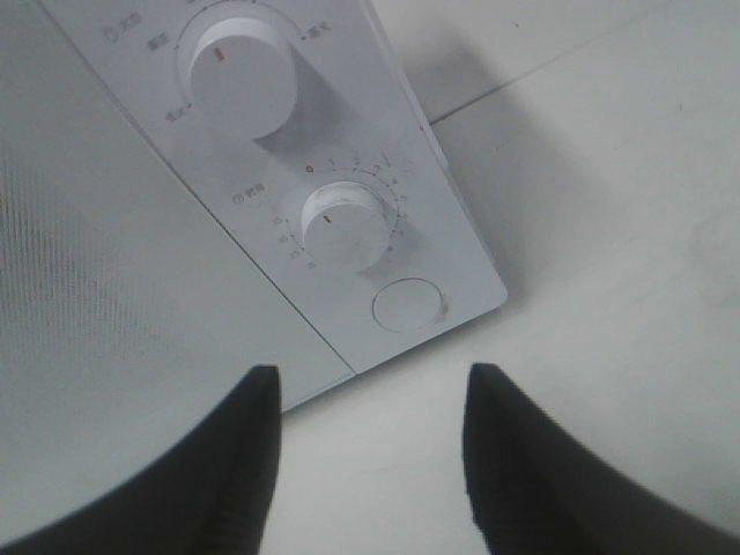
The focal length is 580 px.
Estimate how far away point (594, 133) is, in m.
0.395
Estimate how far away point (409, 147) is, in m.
0.237
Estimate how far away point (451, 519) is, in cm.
24.9
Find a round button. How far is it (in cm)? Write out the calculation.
Position in the image: (407, 305)
Opposite edges: (373, 316), (440, 294)
Apparent span = √((440 − 373)² + (316 − 294)²) = 71 px
True span ≈ 3.5 cm
Distance = focal length × true span ÷ apparent span = 580 × 3.5 ÷ 71 = 28.6 cm
